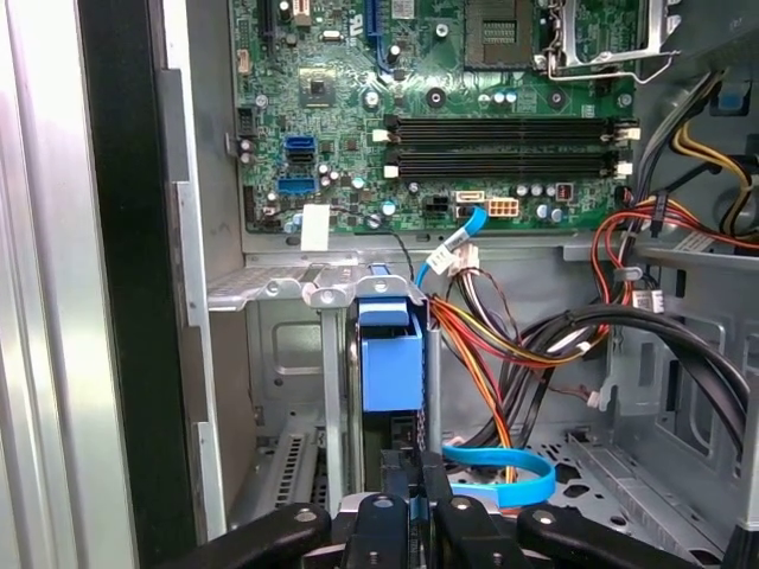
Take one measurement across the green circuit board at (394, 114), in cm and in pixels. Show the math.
Real span ~ 24.6 cm
Edge pixels: (238, 116), (631, 112)
Apparent span = sqrt((631 - 238)**2 + (116 - 112)**2) = 393 px
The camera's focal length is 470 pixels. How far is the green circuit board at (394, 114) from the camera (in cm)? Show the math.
Distance = focal length * real span / apparent span = 470 * 24.6 / 393 = 29.4 cm
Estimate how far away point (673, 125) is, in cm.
28.4
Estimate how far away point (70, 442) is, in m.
0.145
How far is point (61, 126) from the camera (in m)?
0.131
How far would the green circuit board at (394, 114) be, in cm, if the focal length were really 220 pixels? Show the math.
Distance = focal length * real span / apparent span = 220 * 24.6 / 393 = 13.8 cm
